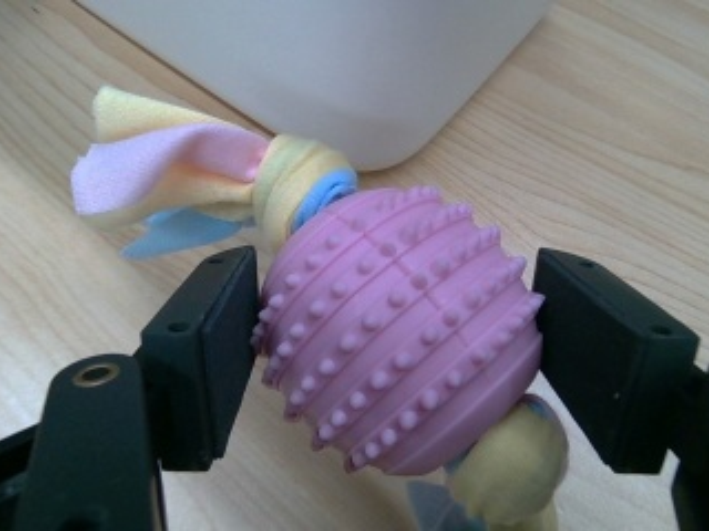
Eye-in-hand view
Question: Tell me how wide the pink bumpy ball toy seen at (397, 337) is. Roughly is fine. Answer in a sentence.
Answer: To fit around the pink bumpy ball toy seen at (397, 337), the fingers should spread 50 mm.

